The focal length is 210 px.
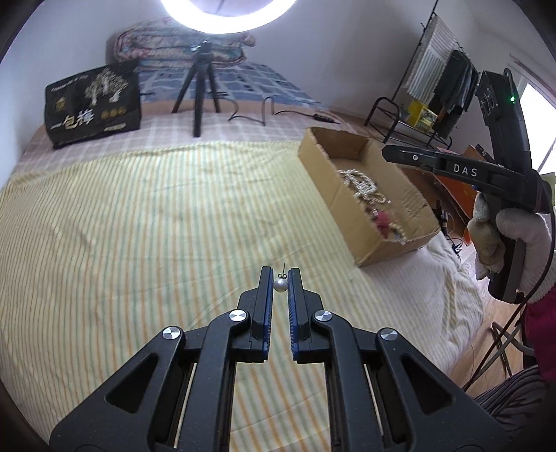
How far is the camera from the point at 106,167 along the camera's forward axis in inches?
10.02

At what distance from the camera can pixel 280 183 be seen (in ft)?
1.09

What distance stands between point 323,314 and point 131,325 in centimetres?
18.1

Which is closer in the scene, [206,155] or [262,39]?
[206,155]

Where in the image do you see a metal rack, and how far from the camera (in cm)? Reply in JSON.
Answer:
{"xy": [397, 115], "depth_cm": 147.6}

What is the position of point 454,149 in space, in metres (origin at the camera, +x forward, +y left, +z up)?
(2.119, -2.452, 0.977)

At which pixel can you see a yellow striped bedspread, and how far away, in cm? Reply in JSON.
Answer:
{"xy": [139, 226], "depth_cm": 21.6}

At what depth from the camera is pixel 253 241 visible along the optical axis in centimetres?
24.8

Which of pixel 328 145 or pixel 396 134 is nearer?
pixel 328 145

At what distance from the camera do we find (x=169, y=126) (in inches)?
14.79

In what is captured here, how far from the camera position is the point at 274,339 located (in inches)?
7.12

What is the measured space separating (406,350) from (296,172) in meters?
0.33

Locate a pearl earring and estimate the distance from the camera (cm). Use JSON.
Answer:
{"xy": [279, 284], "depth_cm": 11.7}

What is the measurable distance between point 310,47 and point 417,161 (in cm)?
176.7

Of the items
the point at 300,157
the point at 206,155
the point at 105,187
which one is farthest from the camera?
the point at 300,157

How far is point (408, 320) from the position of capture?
8.83 inches

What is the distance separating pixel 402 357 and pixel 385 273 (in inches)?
9.46

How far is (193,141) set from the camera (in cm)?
35.6

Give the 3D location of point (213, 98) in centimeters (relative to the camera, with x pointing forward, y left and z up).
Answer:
(42.6, 15.1, 28.3)

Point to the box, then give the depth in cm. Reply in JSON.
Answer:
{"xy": [348, 205], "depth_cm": 27.1}

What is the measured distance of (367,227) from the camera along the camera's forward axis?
240mm
